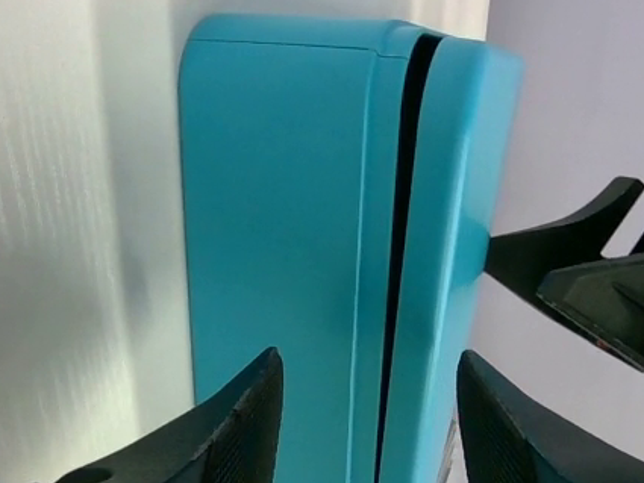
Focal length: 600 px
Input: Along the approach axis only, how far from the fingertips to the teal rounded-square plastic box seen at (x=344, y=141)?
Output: 0.040m
